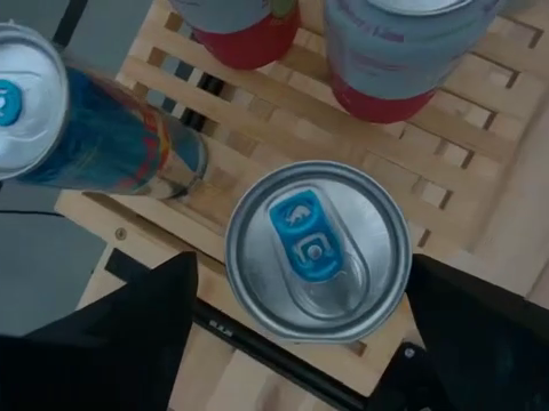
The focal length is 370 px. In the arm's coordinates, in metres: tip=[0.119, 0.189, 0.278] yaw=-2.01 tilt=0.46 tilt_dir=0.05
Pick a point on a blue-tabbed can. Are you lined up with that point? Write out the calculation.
Blue-tabbed can: pixel (318, 251)
Spot straight below the gripper: (312, 273)
Error right in the picture ~ 0.003 m
Error up in the picture ~ 0.007 m
Picture right, in the arm's axes = (cos(yaw), sin(yaw)) = (cos(-2.01), sin(-2.01)) = (-0.425, -0.905)
Picture up, in the arm's axes = (-sin(yaw), cos(yaw)) = (0.905, -0.425)
Move = error right * picture right + error up * picture up = 0.003 * (-0.425, -0.905) + 0.007 * (0.905, -0.425) = (0.005, -0.006) m
Goal = tip + move = (0.119, 0.189) + (0.005, -0.006) = (0.124, 0.183) m
Length of the move = sqrt(0.005**2 + (-0.006)**2) = 0.008 m
Lined up (within 0.02 m)? 0.008 < 0.02, so yes
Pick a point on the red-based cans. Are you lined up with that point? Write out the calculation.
Red-based cans: pixel (390, 57)
Spot straight below the gripper: (312, 273)
Error right in the picture ~ 0.026 m
Error up in the picture ~ 0.075 m
Picture right, in the arm's axes = (cos(yaw), sin(yaw)) = (cos(-2.01), sin(-2.01)) = (-0.425, -0.905)
Picture up, in the arm's axes = (-sin(yaw), cos(yaw)) = (0.905, -0.425)
Move = error right * picture right + error up * picture up = 0.026 * (-0.425, -0.905) + 0.075 * (0.905, -0.425) = (0.057, -0.055) m
Goal = tip + move = (0.119, 0.189) + (0.057, -0.055) = (0.176, 0.134) m
Length of the move = sqrt(0.057**2 + (-0.055)**2) = 0.079 m
Lined up (within 0.02 m)? 0.079 >= 0.02, so no
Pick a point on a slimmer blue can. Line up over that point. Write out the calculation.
Slimmer blue can: pixel (60, 114)
Spot straight below the gripper: (312, 273)
Error right in the picture ~ -0.080 m
Error up in the picture ~ 0.051 m
Picture right, in the arm's axes = (cos(yaw), sin(yaw)) = (cos(-2.01), sin(-2.01)) = (-0.425, -0.905)
Picture up, in the arm's axes = (-sin(yaw), cos(yaw)) = (0.905, -0.425)
Move = error right * picture right + error up * picture up = -0.080 * (-0.425, -0.905) + 0.051 * (0.905, -0.425) = (0.080, 0.051) m
Goal = tip + move = (0.119, 0.189) + (0.080, 0.051) = (0.199, 0.240) m
Length of the move = sqrt(0.080**2 + 0.051**2) = 0.095 m
Already lined up (within 0.02 m)? 0.095 >= 0.02, so no
